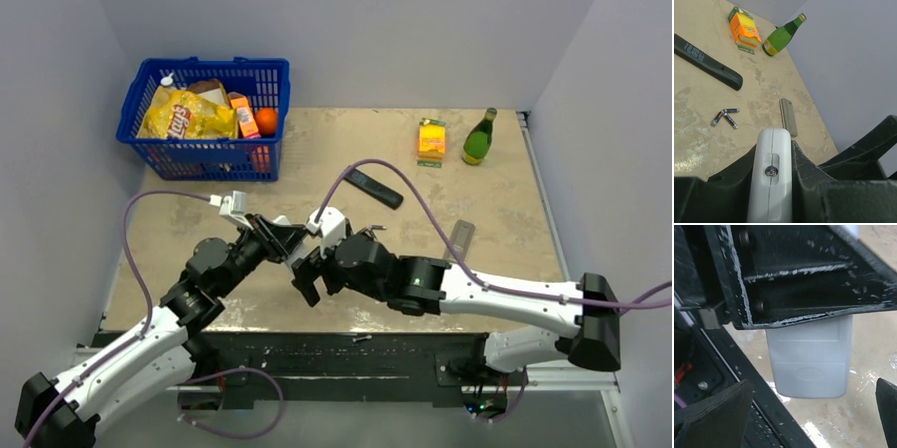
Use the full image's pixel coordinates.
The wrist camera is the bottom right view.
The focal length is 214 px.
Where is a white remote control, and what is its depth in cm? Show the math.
Location: (810, 360)
Endpoints: (771, 368), (850, 355)
Span in the image = √((850 − 771)² + (368 − 355)²) = 80 px
Physical span ≈ 5.3 cm
Depth = focal length × physical span ÷ span in the image = 214 × 5.3 ÷ 80 = 14.2 cm
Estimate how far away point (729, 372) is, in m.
0.369
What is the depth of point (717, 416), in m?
0.095
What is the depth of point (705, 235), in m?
0.085
